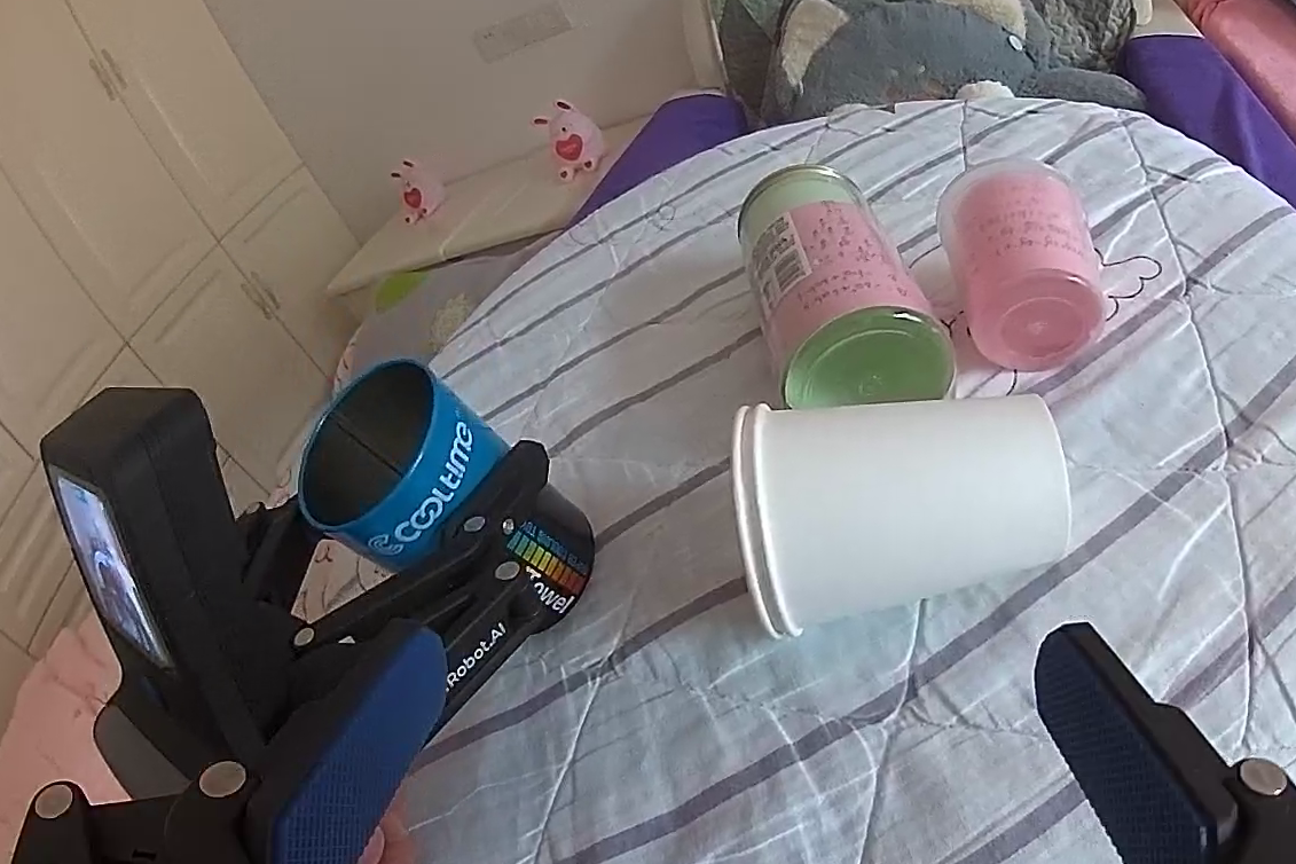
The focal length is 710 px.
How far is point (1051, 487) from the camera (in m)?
0.182
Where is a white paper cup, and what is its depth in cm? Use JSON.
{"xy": [861, 504], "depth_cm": 18.5}
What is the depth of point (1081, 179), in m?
0.338
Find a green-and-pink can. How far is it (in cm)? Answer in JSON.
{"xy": [848, 323], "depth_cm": 23.6}
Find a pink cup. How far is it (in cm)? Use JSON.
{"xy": [1013, 225], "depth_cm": 24.7}
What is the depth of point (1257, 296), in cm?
24.3
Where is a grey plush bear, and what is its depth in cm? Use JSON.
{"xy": [968, 29], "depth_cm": 79.9}
